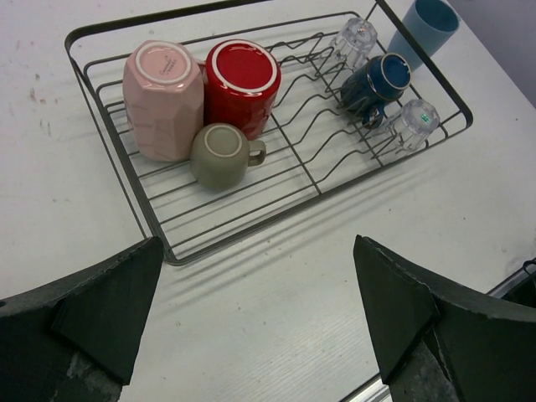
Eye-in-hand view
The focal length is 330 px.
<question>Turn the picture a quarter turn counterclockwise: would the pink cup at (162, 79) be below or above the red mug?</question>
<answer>Below</answer>
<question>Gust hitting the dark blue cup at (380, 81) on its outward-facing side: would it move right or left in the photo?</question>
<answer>Left</answer>
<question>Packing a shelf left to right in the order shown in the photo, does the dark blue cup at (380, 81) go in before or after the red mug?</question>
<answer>After</answer>
